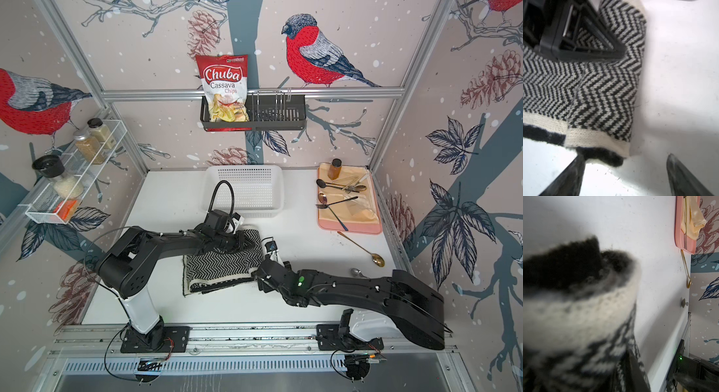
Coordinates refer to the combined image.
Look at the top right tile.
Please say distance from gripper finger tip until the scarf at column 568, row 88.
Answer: about 133 mm
